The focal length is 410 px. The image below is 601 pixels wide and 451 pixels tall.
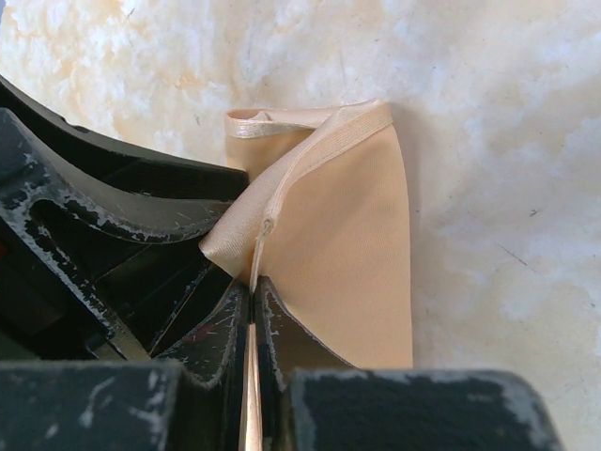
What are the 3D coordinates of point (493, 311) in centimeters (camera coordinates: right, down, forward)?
(6.9, 3.1, 15.1)

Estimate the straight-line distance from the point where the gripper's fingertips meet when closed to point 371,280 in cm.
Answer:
4.3

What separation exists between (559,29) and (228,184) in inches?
4.90

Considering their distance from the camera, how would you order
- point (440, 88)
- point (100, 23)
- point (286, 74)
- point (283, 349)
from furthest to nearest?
1. point (100, 23)
2. point (286, 74)
3. point (440, 88)
4. point (283, 349)

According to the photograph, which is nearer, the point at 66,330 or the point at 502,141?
the point at 66,330

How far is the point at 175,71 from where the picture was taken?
22.2 cm

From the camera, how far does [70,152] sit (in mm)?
107

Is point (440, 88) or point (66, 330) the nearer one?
point (66, 330)

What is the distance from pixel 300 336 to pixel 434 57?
0.119 meters

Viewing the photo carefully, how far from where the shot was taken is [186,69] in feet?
0.715

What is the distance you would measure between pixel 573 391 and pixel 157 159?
0.158 meters

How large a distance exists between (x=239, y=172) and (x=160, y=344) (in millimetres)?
77

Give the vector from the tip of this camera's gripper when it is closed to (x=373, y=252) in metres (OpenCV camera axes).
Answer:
(0.043, -0.012, 0.002)

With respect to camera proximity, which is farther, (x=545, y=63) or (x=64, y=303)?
(x=545, y=63)

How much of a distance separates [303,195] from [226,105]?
0.327ft

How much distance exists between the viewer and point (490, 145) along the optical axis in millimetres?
148

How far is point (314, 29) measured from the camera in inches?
7.05

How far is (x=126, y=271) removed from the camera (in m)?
0.110

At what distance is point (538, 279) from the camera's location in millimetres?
143

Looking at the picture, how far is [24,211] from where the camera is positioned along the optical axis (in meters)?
0.065

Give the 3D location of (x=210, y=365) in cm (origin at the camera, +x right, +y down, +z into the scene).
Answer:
(-1.6, 2.5, 7.2)

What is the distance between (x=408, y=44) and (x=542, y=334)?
0.115 meters

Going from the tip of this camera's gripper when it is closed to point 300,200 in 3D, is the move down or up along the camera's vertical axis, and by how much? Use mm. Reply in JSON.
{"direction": "up", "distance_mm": 29}

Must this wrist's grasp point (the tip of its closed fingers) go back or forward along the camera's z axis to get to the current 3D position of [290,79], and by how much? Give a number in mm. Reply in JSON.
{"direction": "forward", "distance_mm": 39}

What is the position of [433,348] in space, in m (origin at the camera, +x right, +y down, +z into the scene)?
(0.051, 0.048, 0.162)

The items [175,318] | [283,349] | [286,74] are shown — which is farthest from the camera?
[286,74]

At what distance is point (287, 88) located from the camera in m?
0.188
